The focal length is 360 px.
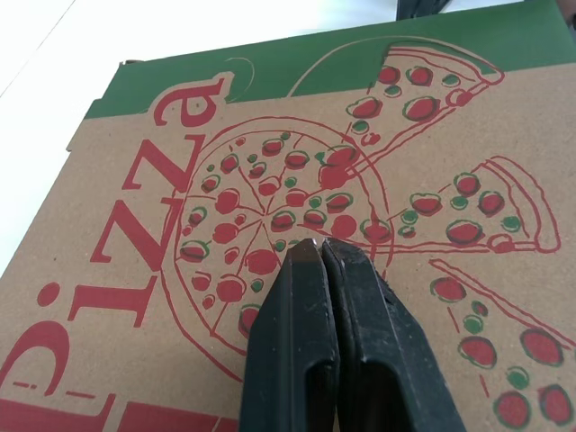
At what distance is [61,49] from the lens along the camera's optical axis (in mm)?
281

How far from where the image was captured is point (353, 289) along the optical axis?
0.07 metres

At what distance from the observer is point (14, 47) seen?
279mm

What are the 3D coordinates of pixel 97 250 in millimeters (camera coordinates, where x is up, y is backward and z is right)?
(-13, -130, -71)

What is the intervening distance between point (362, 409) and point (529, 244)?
0.06 metres

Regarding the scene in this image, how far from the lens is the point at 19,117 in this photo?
0.24 m

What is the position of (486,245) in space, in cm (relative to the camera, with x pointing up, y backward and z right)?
(-0.7, -9.1, 5.1)

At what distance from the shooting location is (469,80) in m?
0.12

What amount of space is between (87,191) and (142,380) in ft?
0.29

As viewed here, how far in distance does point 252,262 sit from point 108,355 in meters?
0.05

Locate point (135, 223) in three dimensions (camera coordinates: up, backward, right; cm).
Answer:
(-0.3, -13.2, -5.7)

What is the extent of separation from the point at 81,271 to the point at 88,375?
1.52 inches

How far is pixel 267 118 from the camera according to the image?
5.60 inches

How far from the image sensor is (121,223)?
0.440ft

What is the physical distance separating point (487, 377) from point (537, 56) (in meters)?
0.11

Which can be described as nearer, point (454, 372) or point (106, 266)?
point (454, 372)

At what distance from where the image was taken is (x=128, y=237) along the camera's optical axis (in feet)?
0.43

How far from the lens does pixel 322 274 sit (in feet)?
0.26

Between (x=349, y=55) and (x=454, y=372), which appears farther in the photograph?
(x=349, y=55)

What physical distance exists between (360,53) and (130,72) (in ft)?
0.41

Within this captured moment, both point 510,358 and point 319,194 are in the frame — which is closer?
point 510,358
